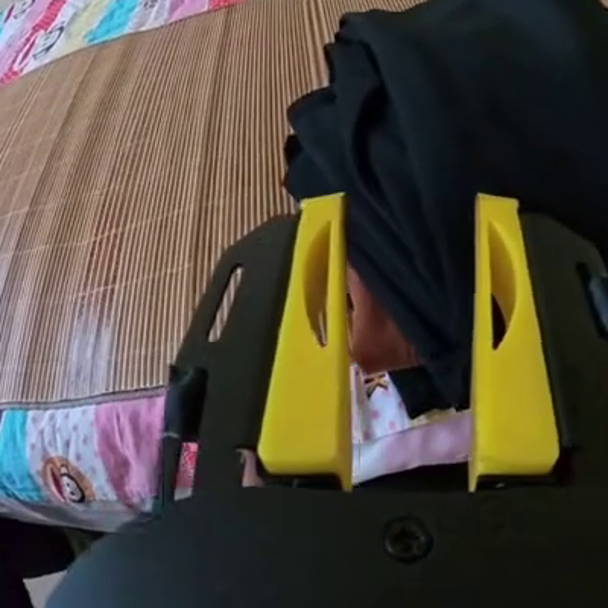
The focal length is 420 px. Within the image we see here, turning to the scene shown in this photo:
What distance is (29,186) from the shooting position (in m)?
0.707

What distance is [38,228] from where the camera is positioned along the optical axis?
0.647 metres

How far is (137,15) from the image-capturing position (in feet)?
3.129

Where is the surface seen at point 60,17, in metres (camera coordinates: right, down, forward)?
(-0.888, -0.878, 1.124)

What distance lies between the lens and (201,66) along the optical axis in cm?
73.6

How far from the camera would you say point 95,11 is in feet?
3.461

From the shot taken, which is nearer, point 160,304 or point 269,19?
point 160,304

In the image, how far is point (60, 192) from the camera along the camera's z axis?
0.672 metres

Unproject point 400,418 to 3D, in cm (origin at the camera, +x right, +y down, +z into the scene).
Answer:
(8.4, 10.7, 38.4)

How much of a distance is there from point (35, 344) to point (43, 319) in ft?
0.117

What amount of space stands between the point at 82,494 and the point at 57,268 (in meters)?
0.316

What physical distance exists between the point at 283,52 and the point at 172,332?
1.749ft

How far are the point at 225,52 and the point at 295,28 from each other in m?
0.147

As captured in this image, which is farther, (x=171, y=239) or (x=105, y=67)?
(x=105, y=67)

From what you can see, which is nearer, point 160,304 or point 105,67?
point 160,304

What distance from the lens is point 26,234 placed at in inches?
25.55

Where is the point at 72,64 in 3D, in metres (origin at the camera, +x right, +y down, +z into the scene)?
(-0.621, -0.551, 0.900)

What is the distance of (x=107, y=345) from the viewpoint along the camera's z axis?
20.21 inches

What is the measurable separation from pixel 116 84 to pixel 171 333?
0.613 metres

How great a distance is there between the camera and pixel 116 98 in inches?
29.99

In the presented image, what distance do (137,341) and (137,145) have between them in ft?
1.169
